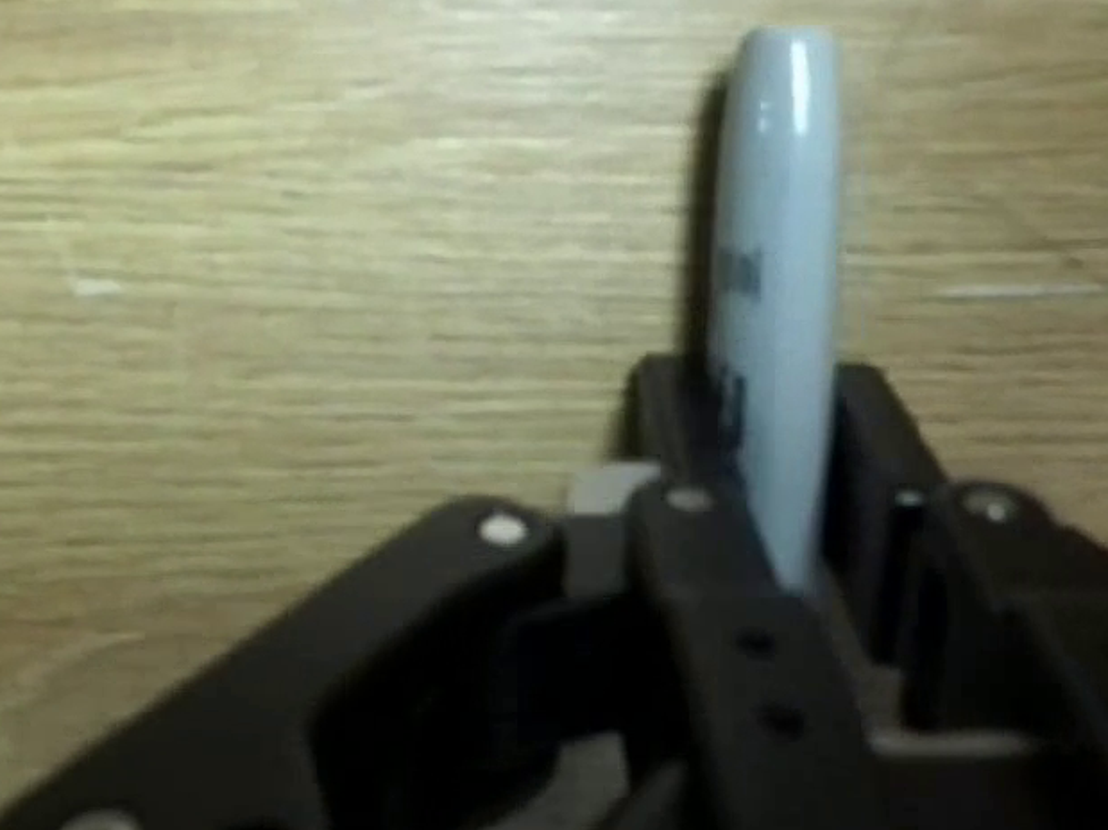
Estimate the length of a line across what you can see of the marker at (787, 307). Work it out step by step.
Actual size ≈ 1.5 cm
Edge pixels: (707, 304), (834, 310)
Apparent size = √((834 - 707)² + (310 - 304)²) = 127 px
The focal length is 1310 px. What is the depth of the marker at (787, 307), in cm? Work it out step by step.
Depth = focal length · actual size / apparent size = 1310 · 1.5 / 127 = 15.5 cm
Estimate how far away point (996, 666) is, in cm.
10.9
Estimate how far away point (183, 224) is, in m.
0.176
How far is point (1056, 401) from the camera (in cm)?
18.7
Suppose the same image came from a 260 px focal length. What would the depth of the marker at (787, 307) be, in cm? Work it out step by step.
Depth = focal length · actual size / apparent size = 260 · 1.5 / 127 = 3.1 cm
